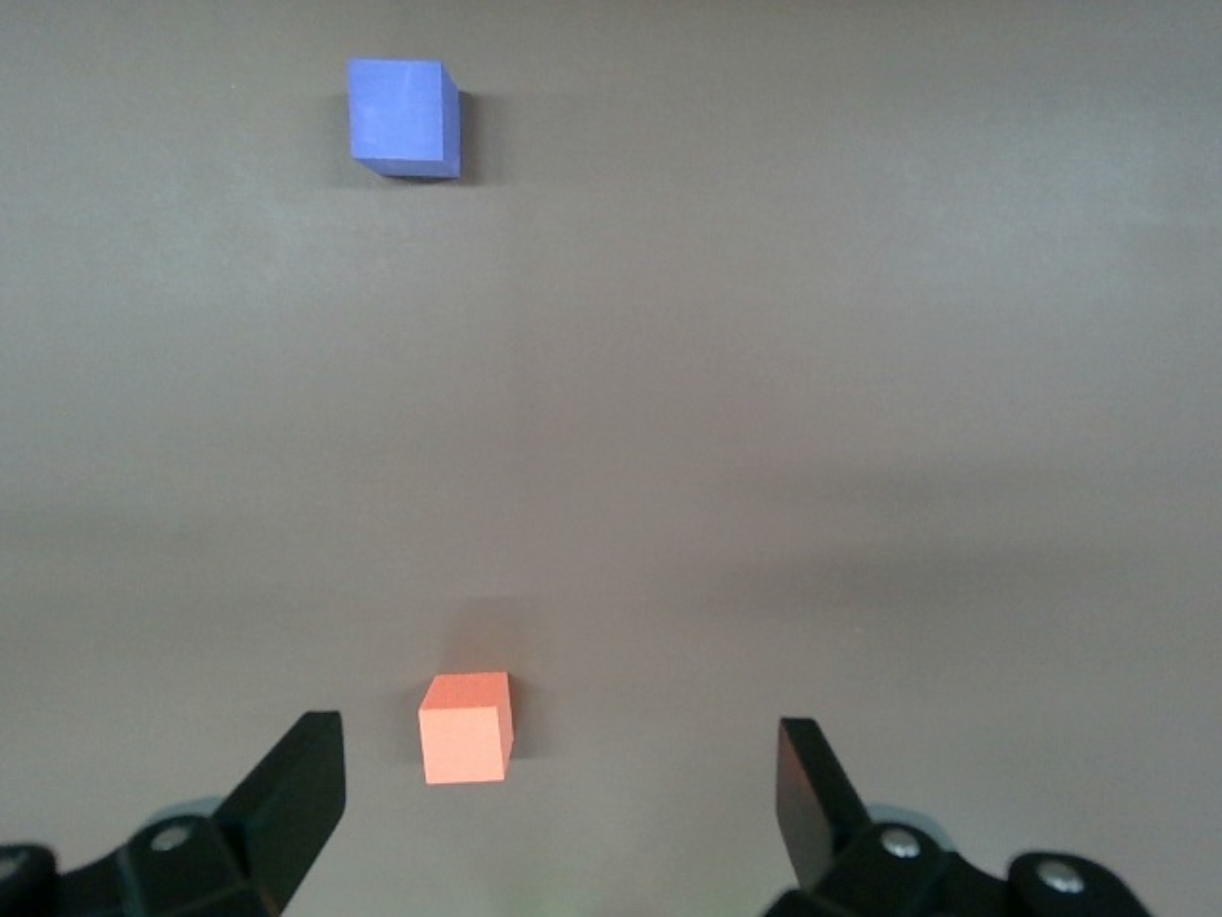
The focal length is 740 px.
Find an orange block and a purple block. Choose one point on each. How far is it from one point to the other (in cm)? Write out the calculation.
Orange block: at (464, 730), depth ~ 56.0 cm
Purple block: at (400, 115), depth ~ 47.4 cm
Gap in the image plane ~ 42.9 cm
Depth gap = 56.0 - 47.4 = 8.6 cm
Distance = sqrt(gap in the image plane**2 + depth gap**2) = sqrt(42.9**2 + 8.6**2) = 43.8 cm
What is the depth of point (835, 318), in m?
0.564
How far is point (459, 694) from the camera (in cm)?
58.2
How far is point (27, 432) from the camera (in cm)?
56.5
